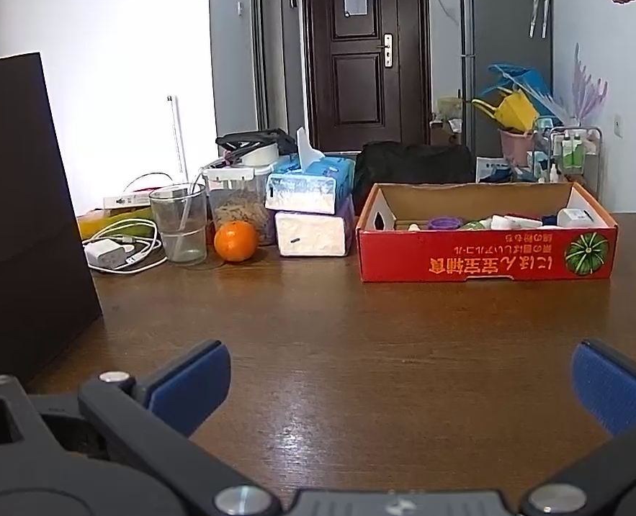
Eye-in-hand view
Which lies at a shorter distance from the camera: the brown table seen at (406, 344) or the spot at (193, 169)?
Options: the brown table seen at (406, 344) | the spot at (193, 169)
the brown table seen at (406, 344)
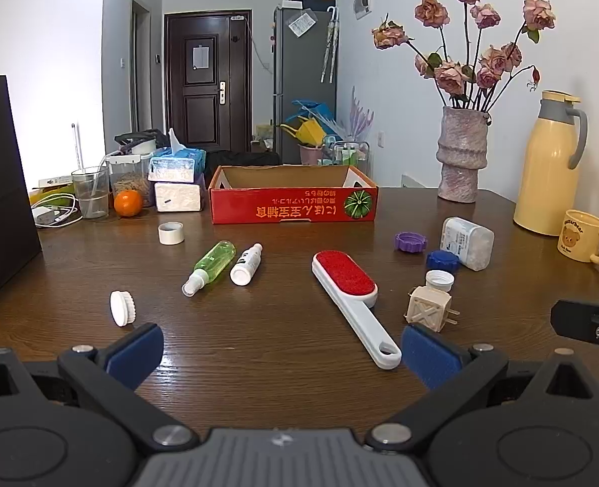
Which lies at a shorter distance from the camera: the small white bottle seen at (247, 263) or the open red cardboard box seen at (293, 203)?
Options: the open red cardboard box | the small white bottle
the small white bottle
